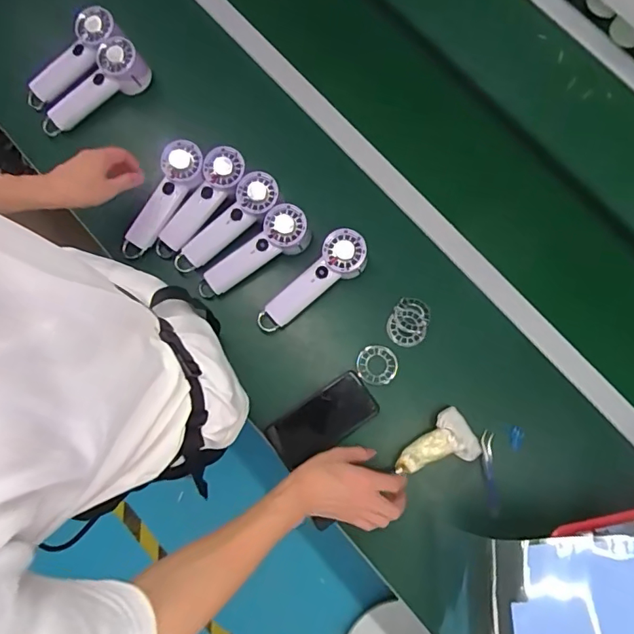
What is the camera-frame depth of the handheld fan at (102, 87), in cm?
80.2
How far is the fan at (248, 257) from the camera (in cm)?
75.8
